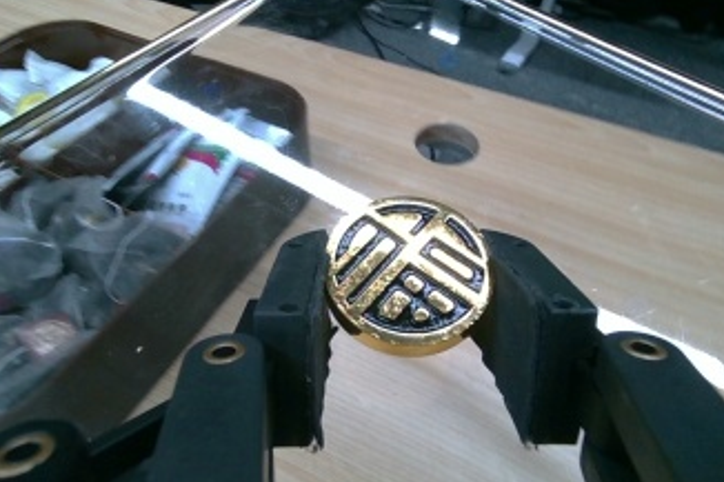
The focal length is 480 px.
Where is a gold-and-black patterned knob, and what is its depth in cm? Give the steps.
Location: (409, 285)
Opposite edges: (408, 198), (408, 354)
Span in pixels = 354 - 198 = 156 px
Actual span ≈ 3.1 cm
Distance from the camera = focal length × actual span / span in pixels = 480 × 3.1 / 156 = 9.5 cm
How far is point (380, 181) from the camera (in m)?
0.348
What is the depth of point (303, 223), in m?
0.320
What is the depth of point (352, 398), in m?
0.247
